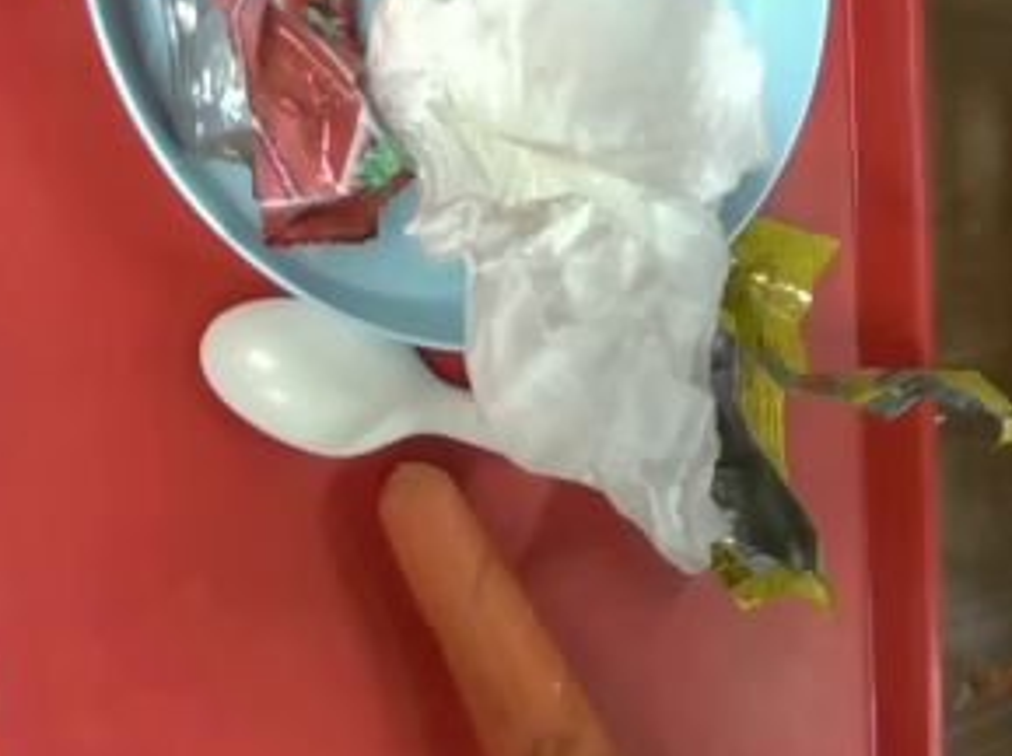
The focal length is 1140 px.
Input: Any idea how wide the white spoon seen at column 327, row 386 is?
Output: 2.9 centimeters
Input: What's the real length of the white spoon seen at column 327, row 386, longest dimension?
Output: 6.0 centimeters
Input: Say the depth of the white tissue.
Output: 22.9 centimeters
Input: Where along the depth axis is the white spoon seen at column 327, row 386, counting from the camera?
Output: 25.1 centimeters
